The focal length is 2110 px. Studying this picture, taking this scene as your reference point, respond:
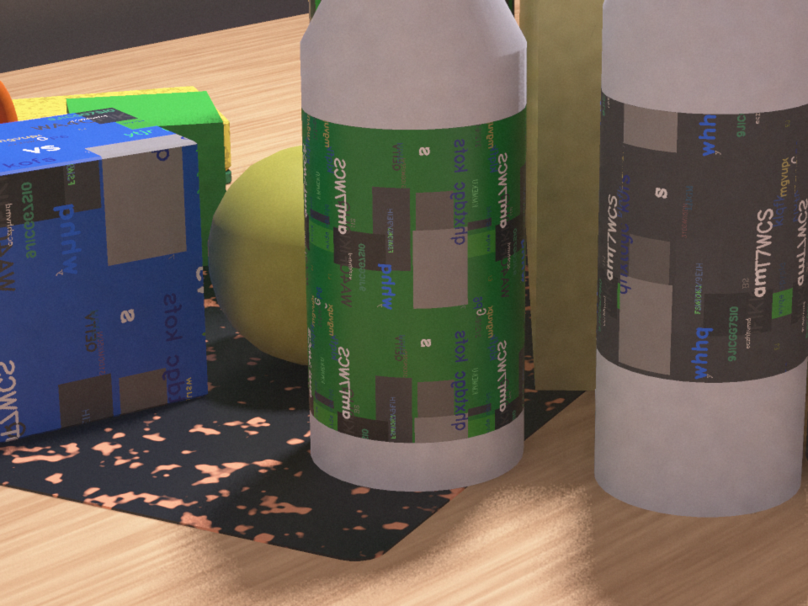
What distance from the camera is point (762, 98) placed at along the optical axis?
0.554 m

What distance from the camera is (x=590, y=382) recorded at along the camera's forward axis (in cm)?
68.2

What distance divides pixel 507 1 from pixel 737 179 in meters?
0.232

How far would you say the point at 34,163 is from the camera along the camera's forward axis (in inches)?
24.86

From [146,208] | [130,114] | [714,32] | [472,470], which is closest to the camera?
[714,32]

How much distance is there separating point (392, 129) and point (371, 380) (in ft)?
0.241

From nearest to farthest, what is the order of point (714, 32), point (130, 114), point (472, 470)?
point (714, 32)
point (472, 470)
point (130, 114)

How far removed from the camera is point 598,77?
0.651 m

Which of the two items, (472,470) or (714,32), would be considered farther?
(472,470)

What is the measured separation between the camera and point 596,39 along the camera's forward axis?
0.647 meters

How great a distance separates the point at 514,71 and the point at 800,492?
5.74 inches

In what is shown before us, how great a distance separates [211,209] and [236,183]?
11.8 centimetres

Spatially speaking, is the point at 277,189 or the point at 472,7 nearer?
the point at 472,7

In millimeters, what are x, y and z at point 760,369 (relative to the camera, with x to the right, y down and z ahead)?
(98, 18, 578)

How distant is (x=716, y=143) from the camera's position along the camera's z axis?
1.824 ft

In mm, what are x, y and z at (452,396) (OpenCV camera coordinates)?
(14, 27, 599)

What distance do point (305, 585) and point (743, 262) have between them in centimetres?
14.5

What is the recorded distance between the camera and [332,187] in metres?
0.588

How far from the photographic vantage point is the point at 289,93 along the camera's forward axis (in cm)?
110.7

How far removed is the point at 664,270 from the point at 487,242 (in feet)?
0.170

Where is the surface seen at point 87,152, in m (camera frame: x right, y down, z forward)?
(-0.096, -0.046, 0.643)

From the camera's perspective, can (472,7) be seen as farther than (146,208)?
No

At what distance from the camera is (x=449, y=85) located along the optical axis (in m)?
0.571
